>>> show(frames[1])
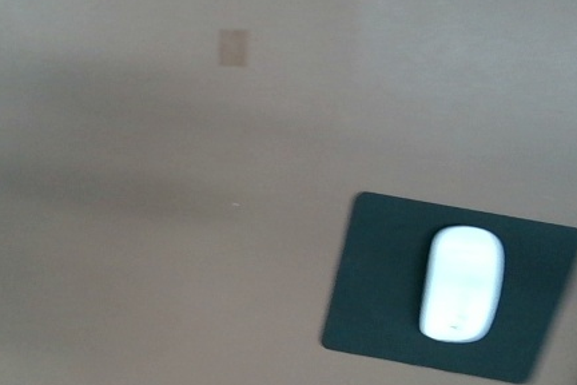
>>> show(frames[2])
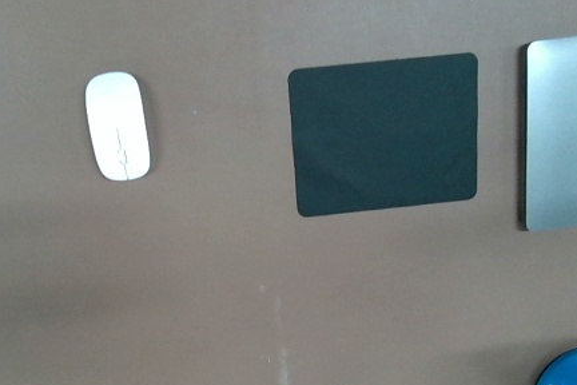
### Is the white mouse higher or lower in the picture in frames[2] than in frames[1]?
higher

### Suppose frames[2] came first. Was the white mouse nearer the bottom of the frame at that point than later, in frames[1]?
no

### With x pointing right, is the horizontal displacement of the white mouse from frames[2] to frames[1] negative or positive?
positive

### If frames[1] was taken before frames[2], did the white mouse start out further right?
yes

